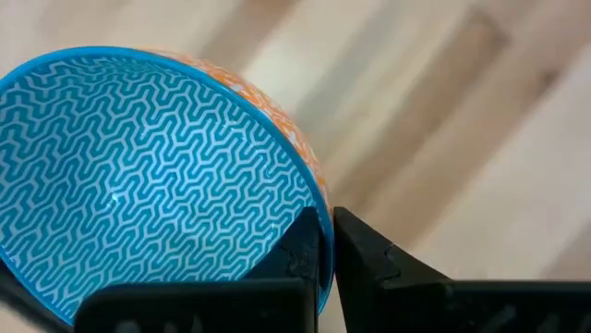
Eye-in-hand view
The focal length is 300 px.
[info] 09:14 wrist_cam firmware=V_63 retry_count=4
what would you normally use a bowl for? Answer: holding or serving food
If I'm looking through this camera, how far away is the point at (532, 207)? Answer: Around 8.9 inches.
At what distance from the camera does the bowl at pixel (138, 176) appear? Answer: Its depth is about 5.0 inches.
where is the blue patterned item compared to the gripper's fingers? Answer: its edge is between the black gripper fingers.
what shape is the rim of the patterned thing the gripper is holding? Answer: its rim is rounded, looking like an oval from this angle.
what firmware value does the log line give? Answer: the log line gives the firmware as V_63.
